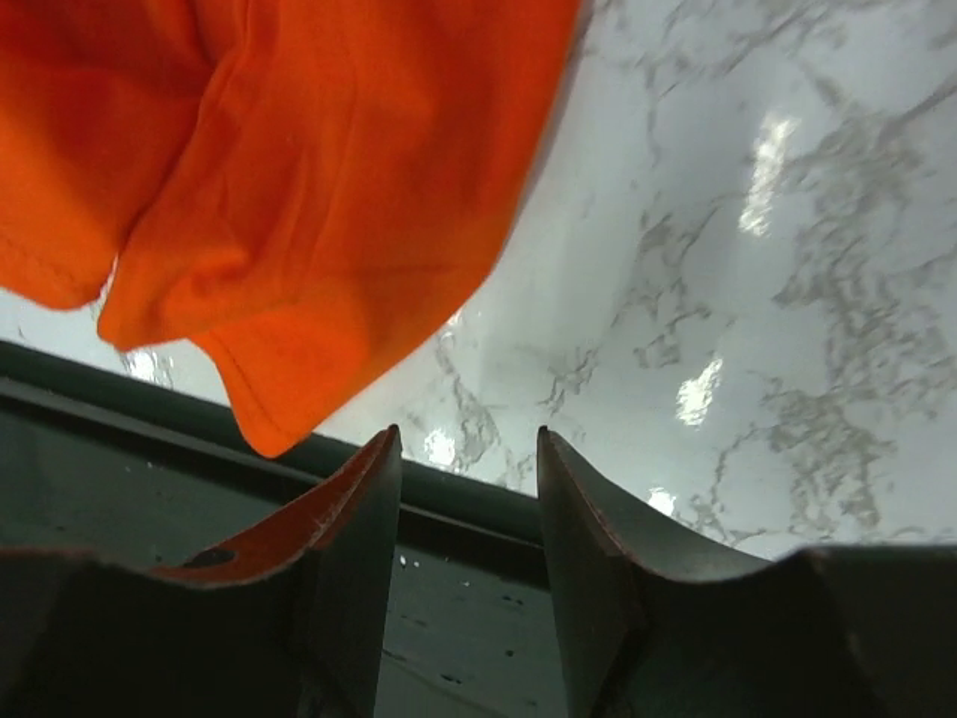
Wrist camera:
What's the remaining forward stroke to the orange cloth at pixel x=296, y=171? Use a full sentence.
The gripper's remaining advance to be level with the orange cloth is 49 mm.

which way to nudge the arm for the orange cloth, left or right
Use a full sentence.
The lateral correction needed for the orange cloth is to the left.

